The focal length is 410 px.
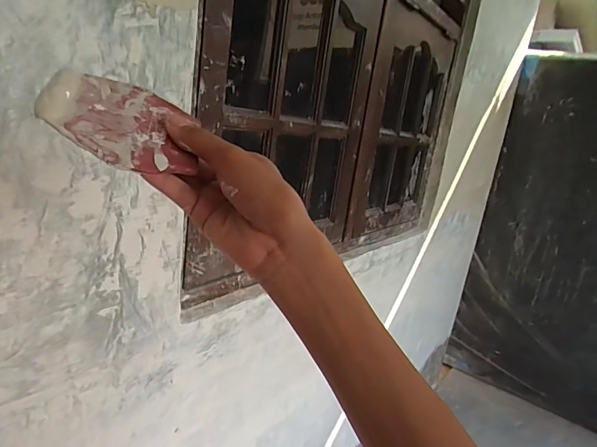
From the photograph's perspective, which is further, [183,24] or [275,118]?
[275,118]

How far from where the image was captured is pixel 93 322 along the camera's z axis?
50.1 centimetres

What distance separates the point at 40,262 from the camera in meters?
0.43

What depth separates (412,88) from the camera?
1.12m

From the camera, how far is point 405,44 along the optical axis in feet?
3.30

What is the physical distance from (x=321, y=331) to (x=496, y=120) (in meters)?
1.79

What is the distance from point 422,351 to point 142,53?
1.87m

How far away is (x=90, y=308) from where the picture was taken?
1.615 ft

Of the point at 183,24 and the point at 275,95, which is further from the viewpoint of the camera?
the point at 275,95

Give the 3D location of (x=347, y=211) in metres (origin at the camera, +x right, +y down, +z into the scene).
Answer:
(0.121, -0.030, 1.012)

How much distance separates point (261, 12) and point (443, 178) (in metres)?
0.99

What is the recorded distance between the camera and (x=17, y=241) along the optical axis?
0.41m

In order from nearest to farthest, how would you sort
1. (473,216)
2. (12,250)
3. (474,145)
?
(12,250)
(474,145)
(473,216)

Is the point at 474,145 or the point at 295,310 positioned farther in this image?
the point at 474,145

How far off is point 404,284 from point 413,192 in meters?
0.31

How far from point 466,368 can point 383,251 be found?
1.73 m

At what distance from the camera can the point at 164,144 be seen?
0.27 m

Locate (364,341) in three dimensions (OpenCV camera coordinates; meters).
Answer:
(0.042, 0.075, 0.260)

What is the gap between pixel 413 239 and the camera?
4.436 feet

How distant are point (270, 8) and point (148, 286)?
0.47m

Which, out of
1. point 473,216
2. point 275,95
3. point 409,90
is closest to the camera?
point 275,95

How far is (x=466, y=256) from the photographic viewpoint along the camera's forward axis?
212.7 cm

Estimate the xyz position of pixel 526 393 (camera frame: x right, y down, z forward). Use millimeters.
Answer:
(1273, 946, 2287)
